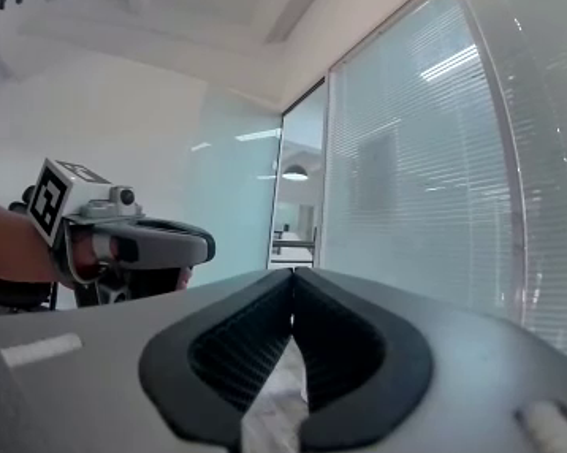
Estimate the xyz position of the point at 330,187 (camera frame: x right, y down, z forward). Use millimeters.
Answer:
(265, -213, 1342)

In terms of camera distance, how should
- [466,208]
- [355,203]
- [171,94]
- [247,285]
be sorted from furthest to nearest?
[171,94]
[355,203]
[466,208]
[247,285]

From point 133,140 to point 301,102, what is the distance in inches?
54.07

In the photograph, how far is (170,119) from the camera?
1642mm

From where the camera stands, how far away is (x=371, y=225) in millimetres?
1065

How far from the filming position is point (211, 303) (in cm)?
8.5

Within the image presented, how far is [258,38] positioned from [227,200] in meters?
1.708

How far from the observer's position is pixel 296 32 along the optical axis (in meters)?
1.850

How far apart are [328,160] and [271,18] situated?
1.722 meters

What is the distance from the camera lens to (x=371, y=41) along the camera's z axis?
1006 millimetres

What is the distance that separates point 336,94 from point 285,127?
838mm

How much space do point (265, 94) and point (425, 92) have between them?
5.367 feet

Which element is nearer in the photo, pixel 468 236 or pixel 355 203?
pixel 468 236

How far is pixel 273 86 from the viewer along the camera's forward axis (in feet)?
6.728

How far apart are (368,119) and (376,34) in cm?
51.1

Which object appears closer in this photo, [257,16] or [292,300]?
[292,300]

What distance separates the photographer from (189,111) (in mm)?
1696

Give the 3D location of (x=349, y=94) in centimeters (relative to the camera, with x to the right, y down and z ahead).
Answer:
(38.1, -74.2, 119.8)

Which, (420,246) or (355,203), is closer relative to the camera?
(420,246)

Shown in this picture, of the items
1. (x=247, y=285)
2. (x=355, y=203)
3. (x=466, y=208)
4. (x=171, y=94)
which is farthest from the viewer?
(x=171, y=94)

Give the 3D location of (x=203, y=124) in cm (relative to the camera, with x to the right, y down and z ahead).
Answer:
(-65.6, -78.6, 175.7)

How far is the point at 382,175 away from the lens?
1005 millimetres

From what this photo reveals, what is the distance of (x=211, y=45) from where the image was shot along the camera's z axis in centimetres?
178.1
